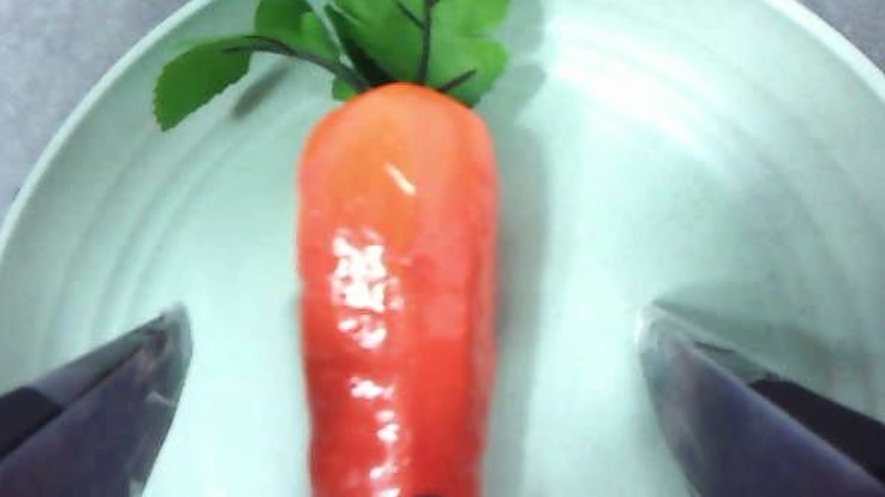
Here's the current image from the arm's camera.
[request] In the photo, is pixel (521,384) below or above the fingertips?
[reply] below
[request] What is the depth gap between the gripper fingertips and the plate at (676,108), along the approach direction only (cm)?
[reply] 2.6
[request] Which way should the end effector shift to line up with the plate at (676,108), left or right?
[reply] right
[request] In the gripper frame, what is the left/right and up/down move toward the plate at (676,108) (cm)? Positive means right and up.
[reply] [5.5, 3.8]
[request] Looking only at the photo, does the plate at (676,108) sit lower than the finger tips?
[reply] no
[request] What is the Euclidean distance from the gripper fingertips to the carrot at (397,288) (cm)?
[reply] 2.2
